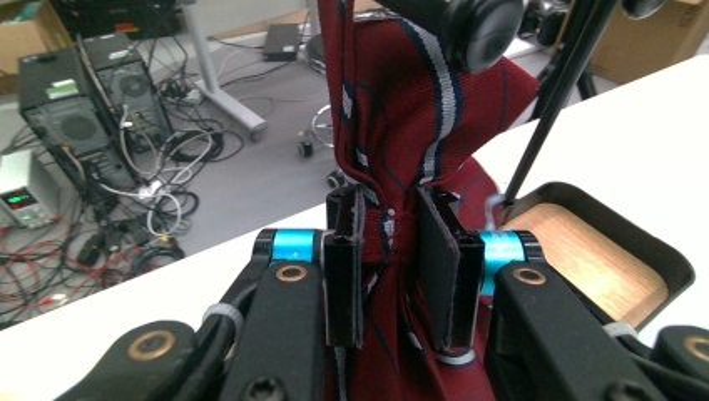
Between the point at x=69, y=229 and the point at x=97, y=221, how far is it? Give it in metres. Leave out the unit.
0.084
What's the z-distance of the point at x=579, y=62 from the camera? Give it in metres. Leave out the unit.
0.173
How far back from the lens is the point at x=410, y=213? Give it in metres. Leave out the unit.
0.100
Is the point at x=39, y=156 farther from the camera than the point at x=668, y=22?
no
Give me the depth of the point at x=97, y=221. Give it in metres. Leave out the unit.
1.131
